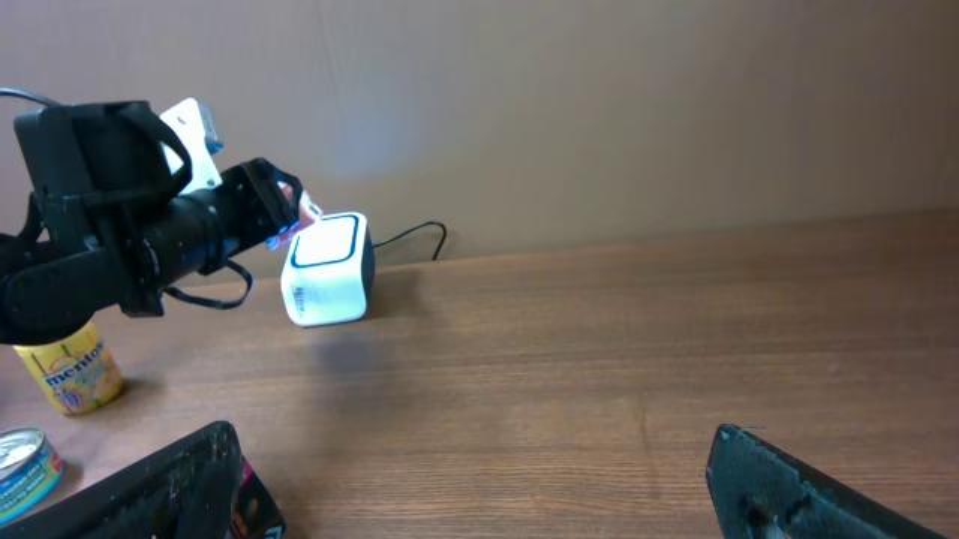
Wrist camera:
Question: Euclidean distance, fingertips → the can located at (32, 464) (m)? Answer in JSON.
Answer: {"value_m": 0.430}

